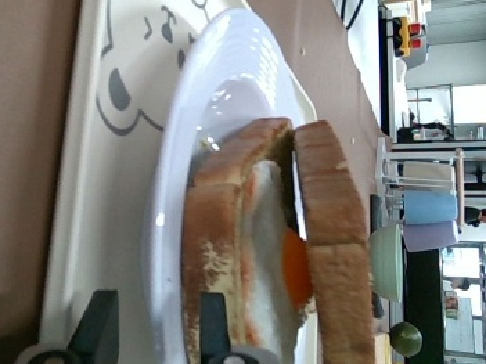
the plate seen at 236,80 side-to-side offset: right 30 millimetres
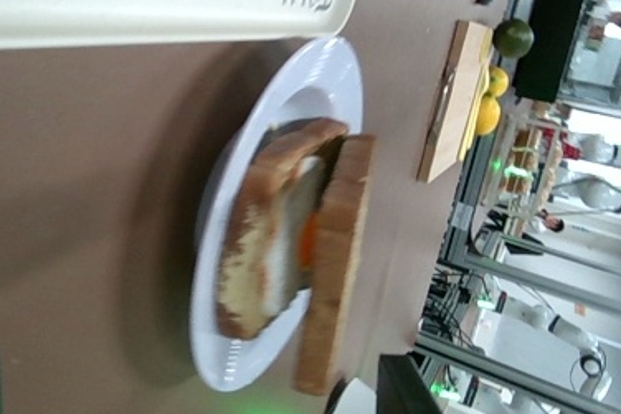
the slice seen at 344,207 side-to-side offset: right 65 millimetres
